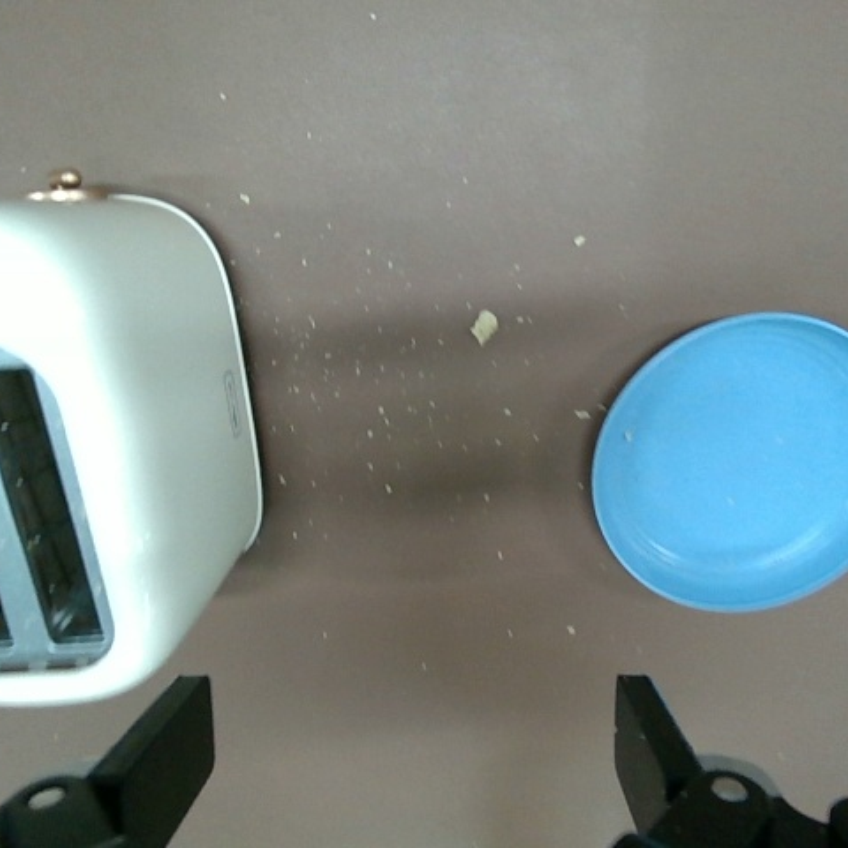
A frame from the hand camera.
The gripper should point straight at the plate at (749, 476). How far must it move in each in-plane direction?
=> Roughly 7.9 inches to the right and 0.3 inches up.
Is the plate at (749, 476) still farther away than 20 inches along the line the tool tip is pointing?
=> no
